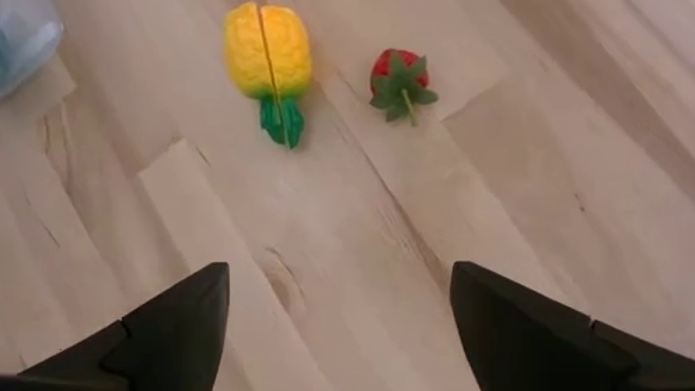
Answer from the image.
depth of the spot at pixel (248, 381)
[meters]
0.273 m
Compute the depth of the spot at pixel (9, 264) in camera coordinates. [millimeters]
300 mm
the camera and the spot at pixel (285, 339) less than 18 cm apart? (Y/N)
N
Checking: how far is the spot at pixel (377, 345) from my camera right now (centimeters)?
26.6 cm
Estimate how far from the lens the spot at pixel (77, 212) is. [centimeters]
29.6 cm
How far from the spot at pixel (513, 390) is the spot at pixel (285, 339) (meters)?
0.206 m
